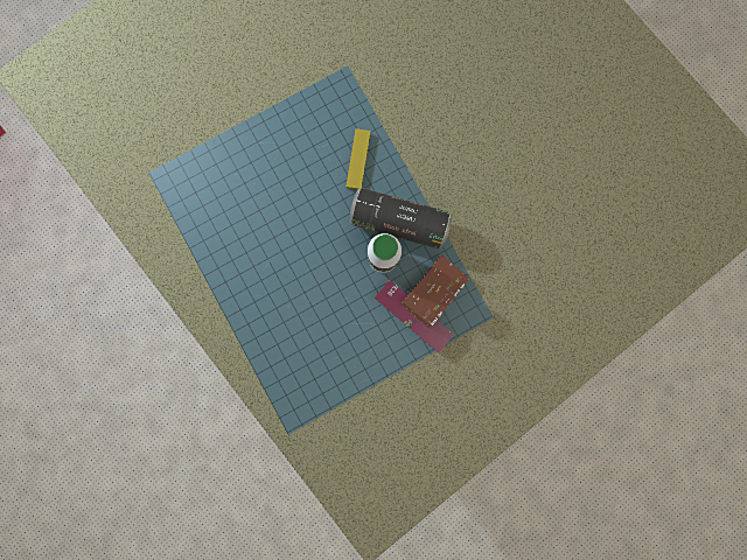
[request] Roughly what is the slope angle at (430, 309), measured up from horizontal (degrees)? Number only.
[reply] 14
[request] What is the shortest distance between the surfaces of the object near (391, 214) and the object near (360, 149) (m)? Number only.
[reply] 0.01
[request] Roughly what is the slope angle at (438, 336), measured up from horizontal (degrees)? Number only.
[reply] 0
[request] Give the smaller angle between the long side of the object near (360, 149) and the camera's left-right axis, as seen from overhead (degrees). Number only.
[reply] 81
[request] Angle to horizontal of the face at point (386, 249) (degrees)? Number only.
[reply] 0
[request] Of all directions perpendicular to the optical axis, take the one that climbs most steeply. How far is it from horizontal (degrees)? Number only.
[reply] 4
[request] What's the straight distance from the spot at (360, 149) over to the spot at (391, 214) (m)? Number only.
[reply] 0.12
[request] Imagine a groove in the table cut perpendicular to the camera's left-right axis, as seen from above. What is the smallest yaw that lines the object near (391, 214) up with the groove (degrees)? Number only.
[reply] 73
